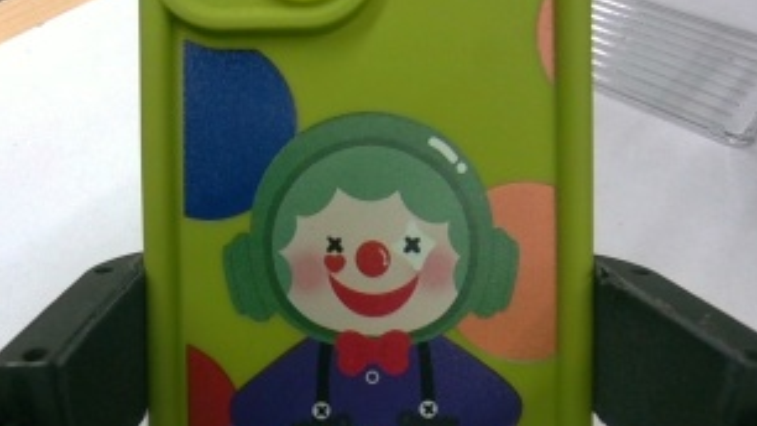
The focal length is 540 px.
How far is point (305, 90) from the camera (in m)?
0.076
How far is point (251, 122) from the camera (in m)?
0.077
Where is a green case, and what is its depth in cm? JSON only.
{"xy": [367, 95], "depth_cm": 7.6}
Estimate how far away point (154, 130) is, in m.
0.076
